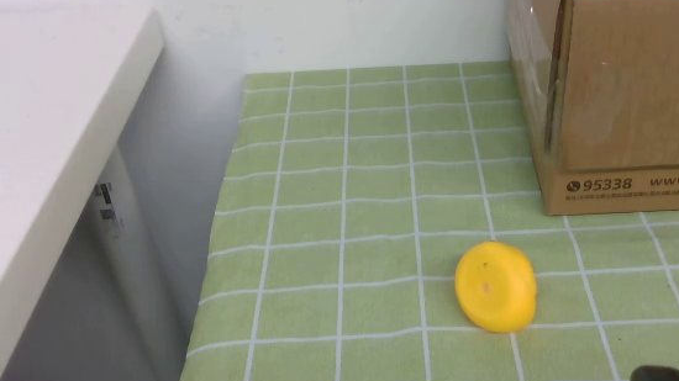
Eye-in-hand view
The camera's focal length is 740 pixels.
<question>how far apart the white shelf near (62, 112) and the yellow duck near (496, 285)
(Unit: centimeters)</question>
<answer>28.3</answer>
